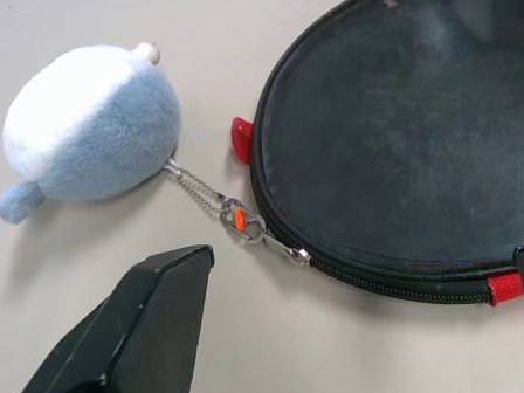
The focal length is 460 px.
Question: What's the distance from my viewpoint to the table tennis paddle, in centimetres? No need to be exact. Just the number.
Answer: 19

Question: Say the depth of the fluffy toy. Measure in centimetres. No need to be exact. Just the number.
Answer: 19

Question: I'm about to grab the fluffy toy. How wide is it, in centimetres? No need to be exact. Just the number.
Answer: 8

